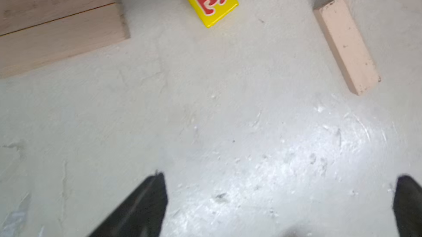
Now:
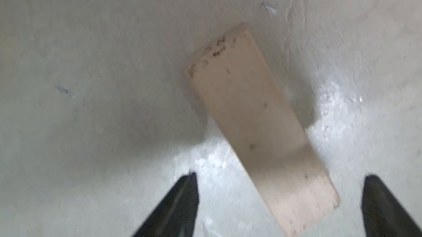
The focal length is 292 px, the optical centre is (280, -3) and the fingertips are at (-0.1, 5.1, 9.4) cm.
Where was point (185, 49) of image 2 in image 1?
[310, 6]
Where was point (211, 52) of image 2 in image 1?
[329, 3]
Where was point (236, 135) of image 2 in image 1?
[338, 41]
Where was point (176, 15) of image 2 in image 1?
out of view
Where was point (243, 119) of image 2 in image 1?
[341, 33]
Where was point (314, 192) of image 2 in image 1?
[369, 72]
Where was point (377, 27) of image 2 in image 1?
[391, 3]
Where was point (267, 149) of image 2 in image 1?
[350, 48]
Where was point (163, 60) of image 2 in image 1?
[302, 11]
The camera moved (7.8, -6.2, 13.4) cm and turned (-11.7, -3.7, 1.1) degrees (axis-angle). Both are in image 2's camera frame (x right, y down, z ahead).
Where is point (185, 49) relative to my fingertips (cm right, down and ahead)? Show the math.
In image 1: (310, 6)
Lens distortion: small
Corrected for the turn = (310, 6) rotated by (11.7, 3.7, -1.1) degrees = (329, -55)
Shift in x = 329 - 185 = 144 px
Pixels from centre = 329 - 280 = 49 px
Depth = (focal length × move right - pixels from centre × move ahead) / shift = (292 × 7.8 - 49 × 13.4) / 144 = (2277.6 - 656.6) / 144 = 1621 / 144 = 11.3 cm
Right of the camera = (x - centre x) × depth / focal length = (185 - 280) × 11.3 / 292 = -3.7 cm
Down from the camera = (y - centre y) × depth / focal length = (49 - (-3)) × 11.3 / 292 = 2.0 cm
Offset = (right, down, depth) - fingertips = (-3.7, 2.0, 11.3) - (-0.1, 5.1, 9.4) = (-3.6, -3.1, 1.9) cm
Would the fingertips close on that exact spot? no
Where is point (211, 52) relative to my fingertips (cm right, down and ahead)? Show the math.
In image 1: (329, 3)
Lens distortion: small
Corrected for the turn = (329, 3) rotated by (11.7, 3.7, -1.1) degrees = (349, -59)
Shift in x = 349 - 211 = 138 px
Pixels from centre = 349 - 280 = 69 px
Depth = (focal length × move right - pixels from centre × move ahead) / shift = (292 × 7.8 - 69 × 13.4) / 138 = (2277.6 - 924.6) / 138 = 1353 / 138 = 9.8 cm
Right of the camera = (x - centre x) × depth / focal length = (211 - 280) × 9.8 / 292 = -2.3 cm
Down from the camera = (y - centre y) × depth / focal length = (52 - (-3)) × 9.8 / 292 = 1.8 cm
Offset = (right, down, depth) - fingertips = (-2.3, 1.8, 9.8) - (-0.1, 5.1, 9.4) = (-2.2, -3.3, 0.4) cm
Would the fingertips close on that exact spot? no
